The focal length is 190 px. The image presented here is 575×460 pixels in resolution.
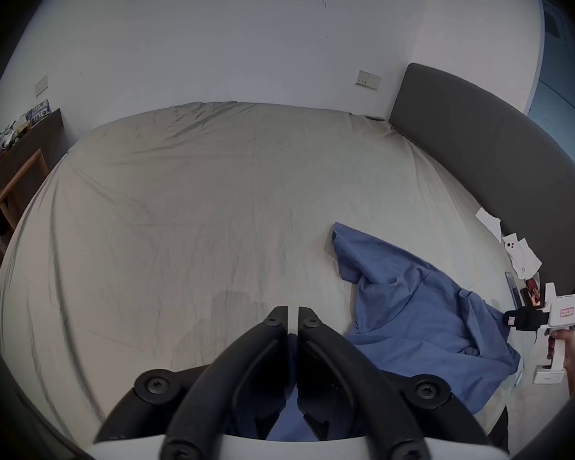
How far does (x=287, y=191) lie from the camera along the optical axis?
0.414 meters

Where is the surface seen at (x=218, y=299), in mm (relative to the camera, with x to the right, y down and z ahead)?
(-97, 97, 246)

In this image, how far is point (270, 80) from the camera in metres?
0.819

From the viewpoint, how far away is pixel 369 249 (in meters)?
0.317

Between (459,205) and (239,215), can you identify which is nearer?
(239,215)

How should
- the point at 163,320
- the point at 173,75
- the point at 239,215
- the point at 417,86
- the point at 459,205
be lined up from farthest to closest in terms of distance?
the point at 417,86 > the point at 173,75 > the point at 459,205 > the point at 239,215 > the point at 163,320

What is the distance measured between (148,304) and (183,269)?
78 millimetres

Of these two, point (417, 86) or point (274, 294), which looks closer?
point (274, 294)

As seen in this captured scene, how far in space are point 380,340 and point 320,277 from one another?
0.133 m

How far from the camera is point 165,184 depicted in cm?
38.2

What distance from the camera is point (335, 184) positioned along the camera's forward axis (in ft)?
1.509

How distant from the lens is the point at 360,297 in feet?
0.875

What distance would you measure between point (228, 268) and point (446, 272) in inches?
17.48

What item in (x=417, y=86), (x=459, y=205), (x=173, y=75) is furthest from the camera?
(x=417, y=86)

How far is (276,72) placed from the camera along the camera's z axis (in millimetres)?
788

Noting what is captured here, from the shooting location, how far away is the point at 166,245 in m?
0.284

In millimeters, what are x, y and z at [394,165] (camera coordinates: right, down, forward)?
(395, -238, 608)

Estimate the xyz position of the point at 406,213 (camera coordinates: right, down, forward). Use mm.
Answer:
(306, -42, 430)

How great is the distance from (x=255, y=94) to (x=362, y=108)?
0.699 m

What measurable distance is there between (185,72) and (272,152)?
75.9 centimetres

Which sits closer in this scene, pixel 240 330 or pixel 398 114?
pixel 240 330

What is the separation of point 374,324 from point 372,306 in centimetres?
2.7

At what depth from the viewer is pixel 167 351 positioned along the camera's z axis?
0.605ft
